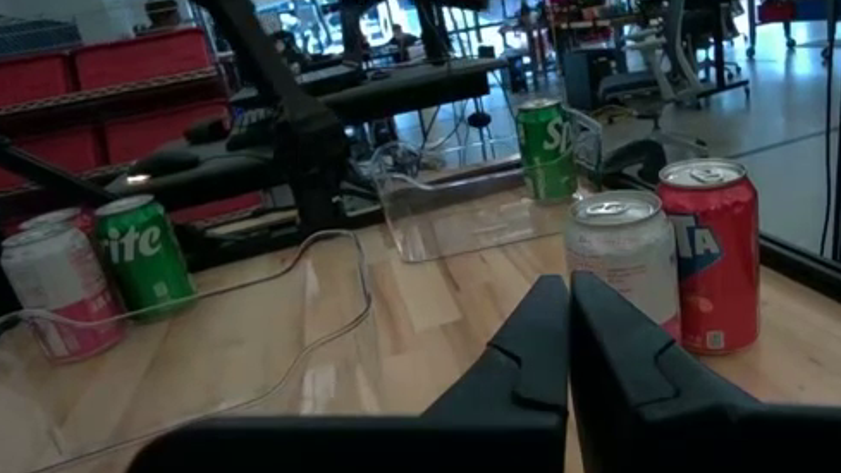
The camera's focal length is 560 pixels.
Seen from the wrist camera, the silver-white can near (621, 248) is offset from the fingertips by 2.4 inches to the right.
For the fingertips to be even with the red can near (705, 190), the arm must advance 8.9 inches.
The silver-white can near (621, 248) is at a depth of 12.5 inches.
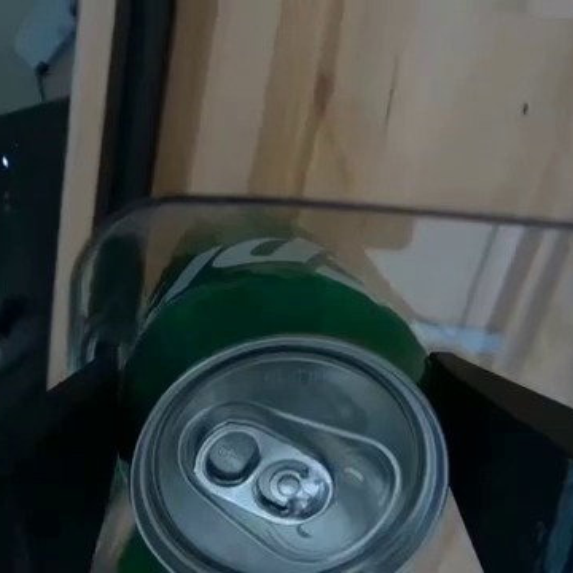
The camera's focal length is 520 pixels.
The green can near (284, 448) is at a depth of 3.3 inches.
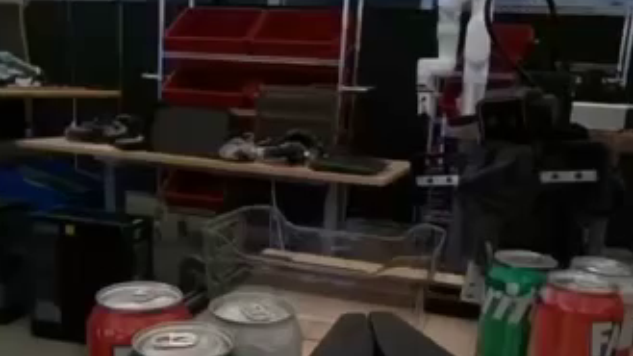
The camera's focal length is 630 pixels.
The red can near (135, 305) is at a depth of 15.0 inches.
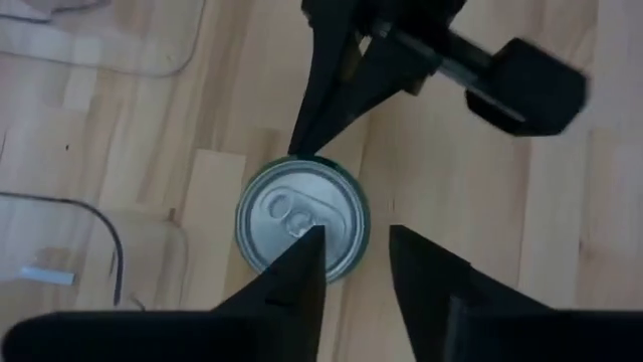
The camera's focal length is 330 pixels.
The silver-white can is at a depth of 5.7 inches.
